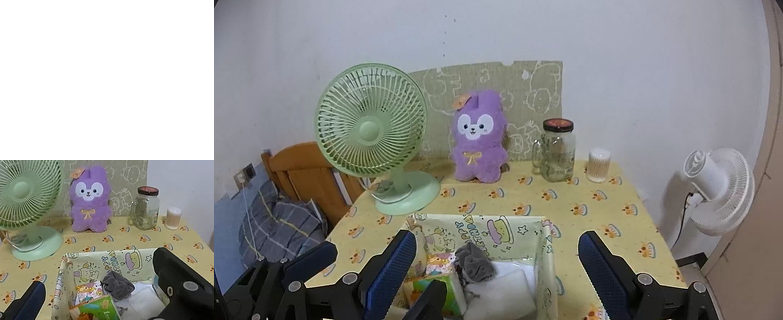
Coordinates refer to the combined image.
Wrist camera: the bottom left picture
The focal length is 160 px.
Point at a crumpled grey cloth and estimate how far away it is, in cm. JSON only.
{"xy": [117, 286], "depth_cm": 26.9}
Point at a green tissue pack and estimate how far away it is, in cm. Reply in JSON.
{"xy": [100, 312], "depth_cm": 22.6}
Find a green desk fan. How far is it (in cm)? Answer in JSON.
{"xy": [18, 192], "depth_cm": 27.1}
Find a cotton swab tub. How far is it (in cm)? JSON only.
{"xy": [173, 218], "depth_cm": 53.8}
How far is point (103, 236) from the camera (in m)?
0.52
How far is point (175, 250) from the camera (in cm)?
44.8
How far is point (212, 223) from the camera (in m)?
0.72
